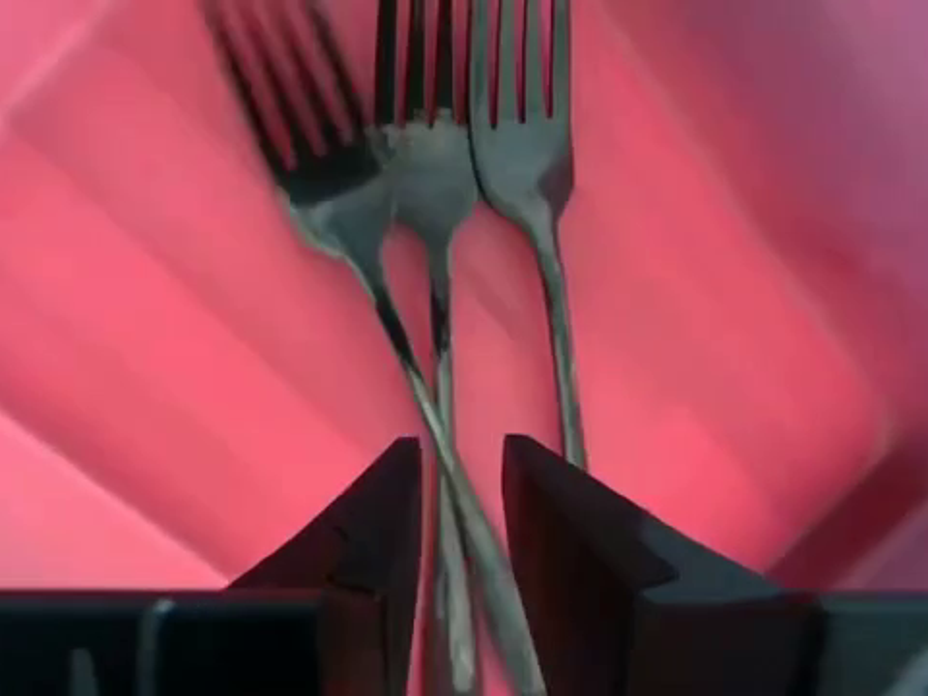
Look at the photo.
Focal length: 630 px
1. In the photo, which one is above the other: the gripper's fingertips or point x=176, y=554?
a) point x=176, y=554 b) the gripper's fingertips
b)
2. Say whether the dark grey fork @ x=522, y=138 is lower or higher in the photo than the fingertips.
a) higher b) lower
a)
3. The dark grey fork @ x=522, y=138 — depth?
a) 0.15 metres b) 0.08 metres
a)
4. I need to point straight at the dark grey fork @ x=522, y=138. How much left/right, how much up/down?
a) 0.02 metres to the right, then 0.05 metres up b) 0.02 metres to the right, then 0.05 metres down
a)
